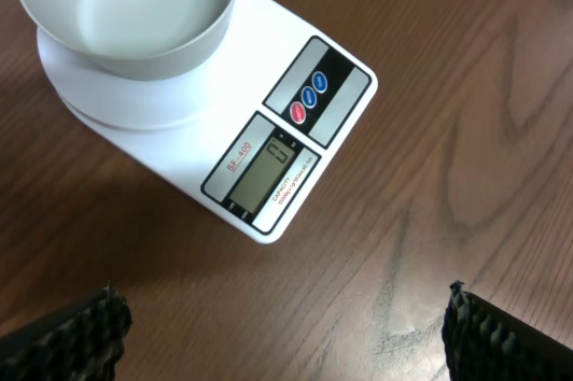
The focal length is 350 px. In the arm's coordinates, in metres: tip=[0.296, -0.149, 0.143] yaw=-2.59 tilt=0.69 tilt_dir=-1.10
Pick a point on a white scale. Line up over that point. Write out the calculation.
White scale: pixel (237, 127)
Going straight down, the gripper lands at: (273, 284)
Error right in the picture ≈ -0.027 m
Error up in the picture ≈ 0.103 m
Picture right, in the arm's axes = (cos(yaw), sin(yaw)) = (cos(-2.59), sin(-2.59)) = (-0.852, -0.524)
Picture up, in the arm's axes = (-sin(yaw), cos(yaw)) = (0.524, -0.852)
Move = error right × picture right + error up × picture up = -0.027 × (-0.852, -0.524) + 0.103 × (0.524, -0.852) = (0.077, -0.074) m
Target = tip + move = (0.296, -0.149) + (0.077, -0.074) = (0.373, -0.223) m
Distance to move = √(0.077² + (-0.074)²) = 0.107 m
Lined up before moving (within 0.02 m)? 0.107 ≥ 0.02, so no
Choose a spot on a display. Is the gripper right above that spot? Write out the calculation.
Display: pixel (276, 155)
Going straight down, the gripper lands at: (273, 284)
Error right in the picture ≈ 0.000 m
Error up in the picture ≈ 0.087 m
Picture right, in the arm's axes = (cos(yaw), sin(yaw)) = (cos(-2.59), sin(-2.59)) = (-0.852, -0.524)
Picture up, in the arm's axes = (-sin(yaw), cos(yaw)) = (0.524, -0.852)
Move = error right × picture right + error up × picture up = 0.000 × (-0.852, -0.524) + 0.087 × (0.524, -0.852) = (0.046, -0.074) m
Target = tip + move = (0.296, -0.149) + (0.046, -0.074) = (0.342, -0.223) m
Distance to move = √(0.046² + (-0.074)²) = 0.087 m
Lined up (within 0.02 m)? 0.087 ≥ 0.02, so no
